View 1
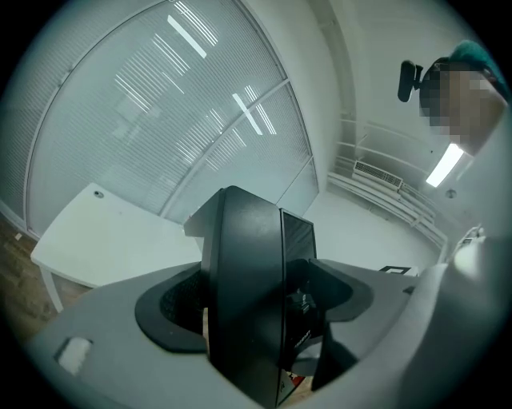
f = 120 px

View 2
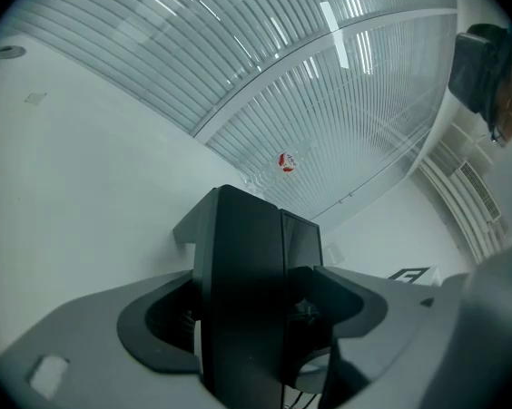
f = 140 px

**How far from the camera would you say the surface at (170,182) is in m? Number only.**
0.173

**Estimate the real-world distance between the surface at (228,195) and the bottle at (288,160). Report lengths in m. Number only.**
0.281

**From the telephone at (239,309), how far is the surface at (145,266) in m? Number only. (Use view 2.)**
0.093

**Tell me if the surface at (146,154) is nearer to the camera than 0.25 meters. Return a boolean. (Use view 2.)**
True

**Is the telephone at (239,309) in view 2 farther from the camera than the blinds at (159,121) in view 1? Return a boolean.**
False

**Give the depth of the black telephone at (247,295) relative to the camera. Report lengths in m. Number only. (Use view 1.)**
0.076

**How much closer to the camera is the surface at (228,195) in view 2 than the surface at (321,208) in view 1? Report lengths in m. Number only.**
2.231

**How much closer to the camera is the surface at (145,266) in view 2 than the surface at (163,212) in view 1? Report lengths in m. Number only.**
0.635

